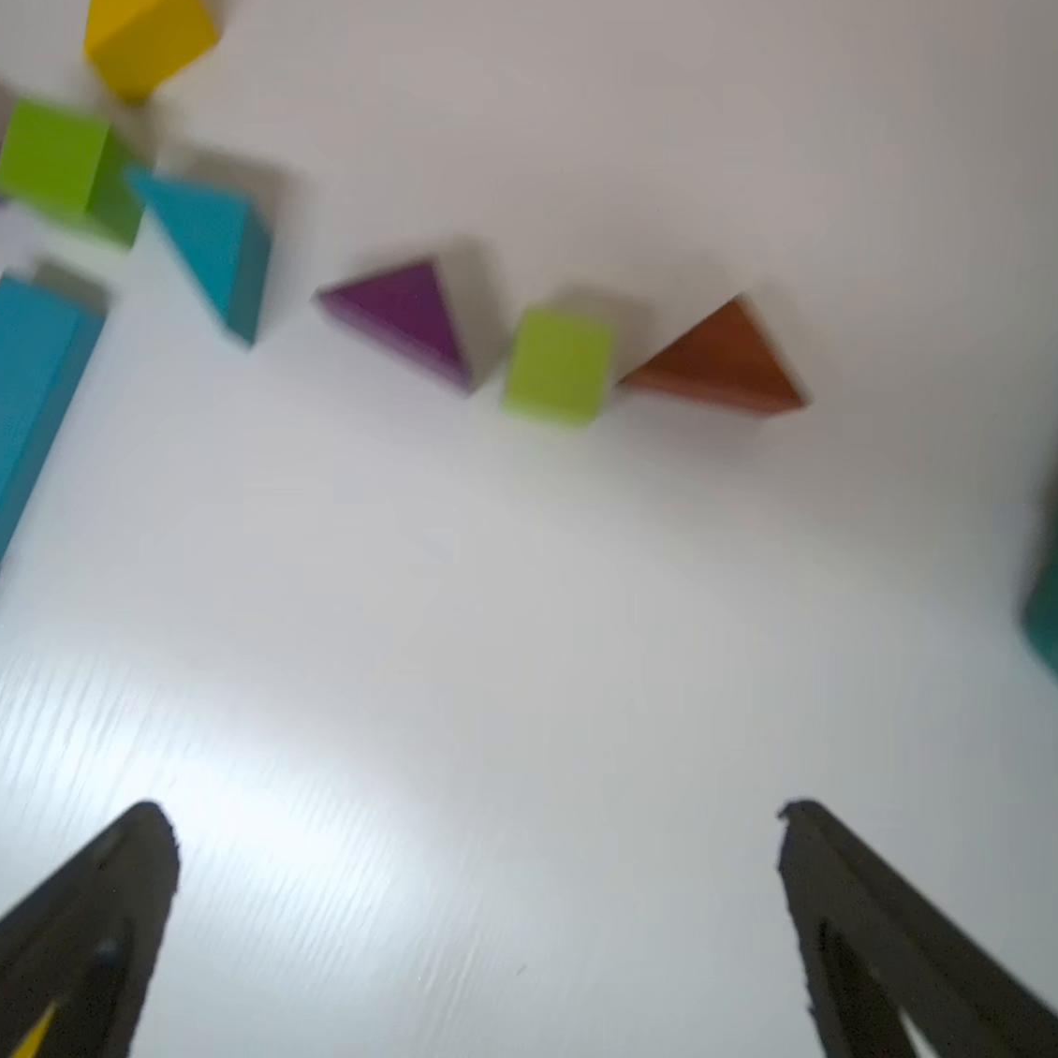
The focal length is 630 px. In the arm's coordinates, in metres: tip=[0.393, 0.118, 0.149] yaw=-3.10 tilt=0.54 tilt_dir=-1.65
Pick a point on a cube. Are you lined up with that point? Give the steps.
Cube: at (63, 162)
Spot straight below the gripper: (441, 662)
Gap right in the image: about -0.124 m
Gap up in the image: about 0.154 m
Image right, in the arm's axes = (cos(yaw), sin(yaw)) = (cos(-3.10), sin(-3.10)) = (-0.999, -0.042)
Image up, in the arm's axes = (-sin(yaw), cos(yaw)) = (0.042, -0.999)
Move = gap right * image right + gap up * image up = -0.124 * (-0.999, -0.042) + 0.154 * (0.042, -0.999) = (0.130, -0.149) m
Goal = tip + move = (0.393, 0.118) + (0.130, -0.149) = (0.523, -0.031) m
Length of the move = sqrt(0.130^2 + (-0.149)^2) = 0.198 m
Lined up (within 0.02 m)? 0.198 >= 0.02, so no
